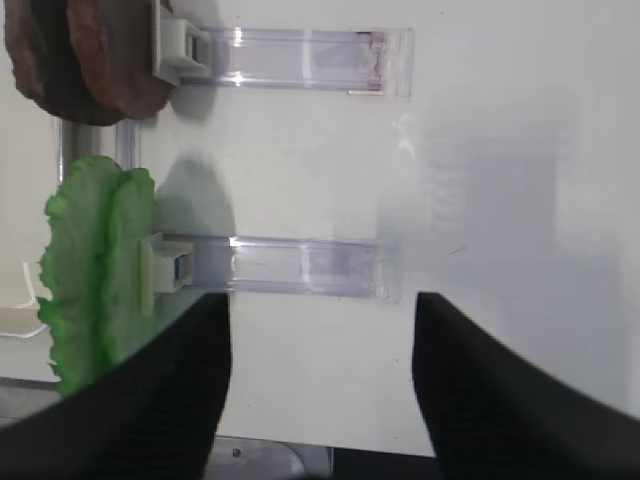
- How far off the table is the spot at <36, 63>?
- It's 3.3 inches up.
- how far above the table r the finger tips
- The drop is 7.0 inches.
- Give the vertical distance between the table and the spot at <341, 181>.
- It's 0.0 inches up.
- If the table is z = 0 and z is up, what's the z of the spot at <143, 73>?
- It's 2.0 inches up.
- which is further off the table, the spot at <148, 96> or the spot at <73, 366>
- The spot at <73, 366> is higher.
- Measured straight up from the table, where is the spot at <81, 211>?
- It's 4.0 inches up.
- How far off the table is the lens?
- It's 11.7 inches up.
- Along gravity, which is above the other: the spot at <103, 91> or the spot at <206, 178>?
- The spot at <103, 91> is higher.
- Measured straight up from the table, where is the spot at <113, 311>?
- It's 3.5 inches up.
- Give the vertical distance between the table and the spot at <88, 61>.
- It's 3.4 inches up.
